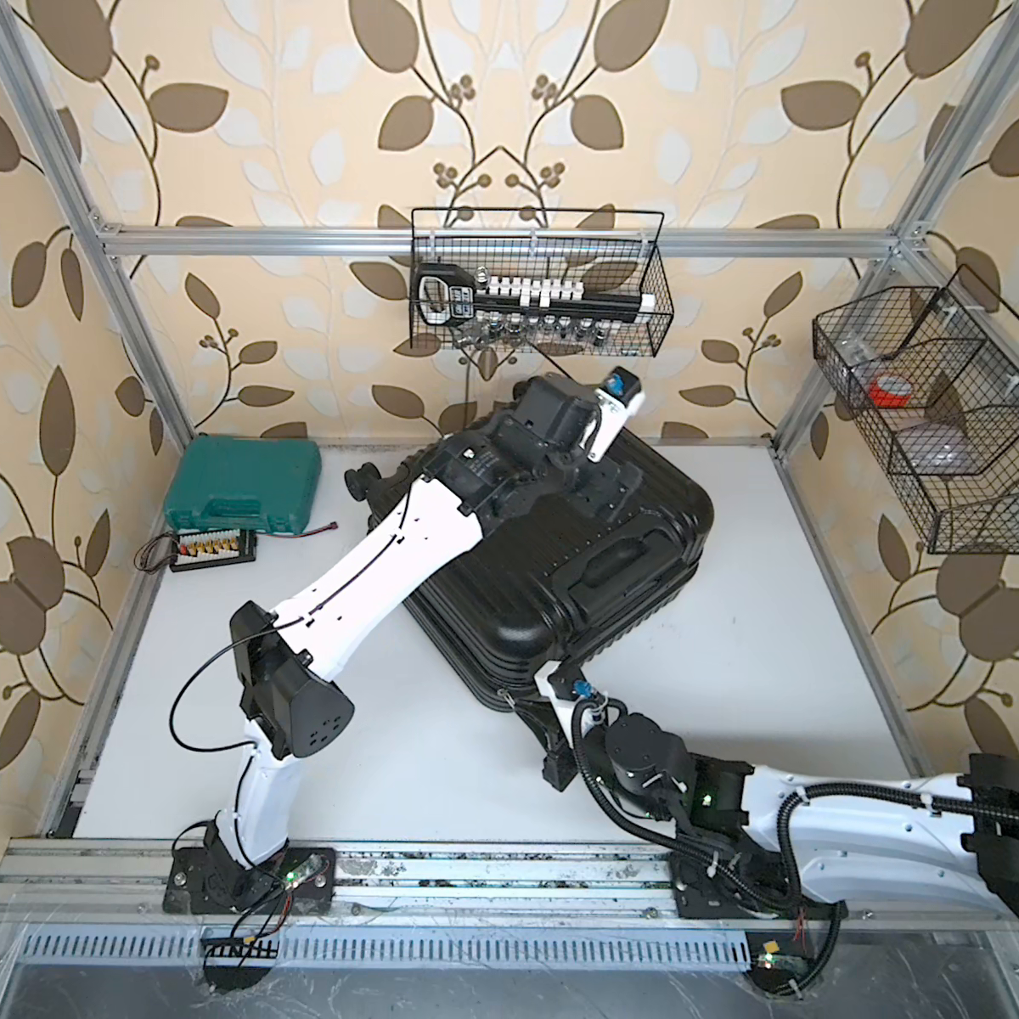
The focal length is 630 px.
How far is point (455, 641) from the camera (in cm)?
83.4
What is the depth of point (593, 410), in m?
0.555
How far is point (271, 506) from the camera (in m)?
1.079
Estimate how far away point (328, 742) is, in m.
0.543
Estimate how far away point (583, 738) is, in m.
0.699
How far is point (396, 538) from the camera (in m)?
0.507
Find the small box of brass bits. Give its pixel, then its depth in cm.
(204, 547), 105.7 cm
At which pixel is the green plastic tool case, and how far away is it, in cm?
(205, 490), 107.8 cm
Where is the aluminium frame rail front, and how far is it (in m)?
(36, 886), 0.766 m
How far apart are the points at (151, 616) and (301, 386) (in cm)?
48.0
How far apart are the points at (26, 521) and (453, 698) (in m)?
0.623
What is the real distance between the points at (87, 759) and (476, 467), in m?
0.748
